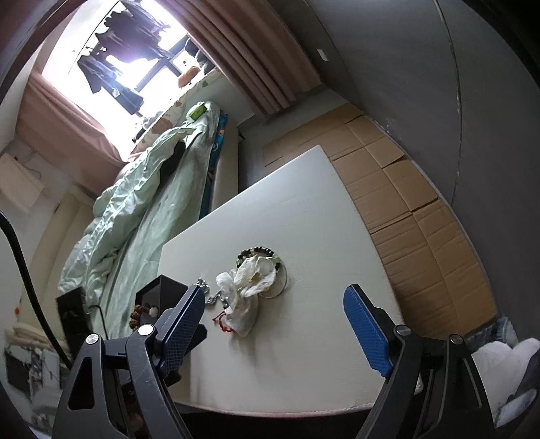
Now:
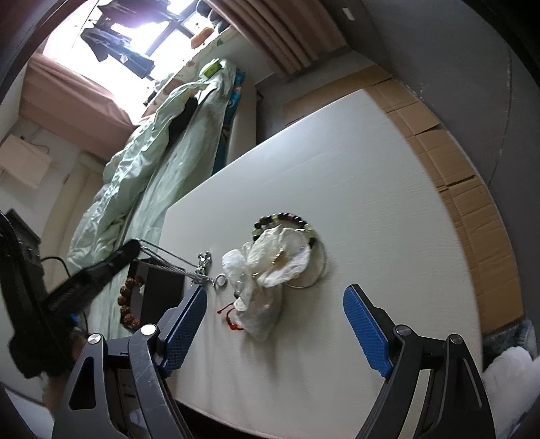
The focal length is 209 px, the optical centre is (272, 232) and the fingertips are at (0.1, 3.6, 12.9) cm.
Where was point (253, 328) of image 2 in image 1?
[238, 327]
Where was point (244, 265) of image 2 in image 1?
[231, 283]
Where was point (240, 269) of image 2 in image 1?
[229, 285]
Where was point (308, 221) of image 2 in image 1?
[275, 251]
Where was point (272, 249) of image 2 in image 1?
[250, 271]
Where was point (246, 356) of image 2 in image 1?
[233, 350]
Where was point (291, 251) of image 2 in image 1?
[263, 272]
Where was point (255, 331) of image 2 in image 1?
[239, 328]
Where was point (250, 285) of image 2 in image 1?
[236, 297]
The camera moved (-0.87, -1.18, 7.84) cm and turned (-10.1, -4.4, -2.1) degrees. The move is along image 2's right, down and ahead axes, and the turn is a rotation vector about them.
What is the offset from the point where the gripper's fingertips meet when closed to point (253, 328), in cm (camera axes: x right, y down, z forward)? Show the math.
Match in image 1: (238, 327)
Lens distortion: small
With the camera's turn undone = (238, 327) rotated by (10.1, 4.4, 2.1) degrees = (253, 284)
Shift in y = 284 - 328 = -44 px
Pixels from centre = 284 - 232 = 52 px
Depth = (focal length * move down - pixels from centre * move ahead) / shift = (209 * (-1.18) - 52 * 7.84) / (-44) = (-246.62 - 407.68) / (-44) = -654.3 / (-44) = 14.9 cm
Right of the camera ≈ -1.5 cm
Down from the camera ≈ 7.4 cm
Offset = (right, down, depth) - fingertips = (-1.5, 7.4, 14.9) - (0.1, 3.6, 12.9) = (-1.6, 3.8, 2.0) cm
Would closing now pinch that exact spot? no
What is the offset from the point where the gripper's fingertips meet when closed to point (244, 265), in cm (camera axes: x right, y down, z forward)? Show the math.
Match in image 1: (231, 283)
Lens distortion: small
With the camera's turn undone = (231, 283) rotated by (10.1, 4.4, 2.1) degrees = (247, 244)
Shift in y = 244 - 265 = -21 px
Pixels from centre = 244 - 232 = 12 px
Depth = (focal length * move down - pixels from centre * move ahead) / shift = (209 * (-1.18) - 12 * 7.84) / (-21) = (-246.62 - 94.08) / (-21) = -340.7 / (-21) = 16.2 cm
Right of the camera = (x - centre x) * depth / focal length = (244 - 272) * 16.2 / 209 = -2.2 cm
Down from the camera = (y - centre y) * depth / focal length = (265 - 232) * 16.2 / 209 = 2.6 cm
Offset = (right, down, depth) - fingertips = (-2.2, 2.6, 16.2) - (0.1, 3.6, 12.9) = (-2.3, -1.0, 3.3) cm
Would closing now pinch that exact spot? no
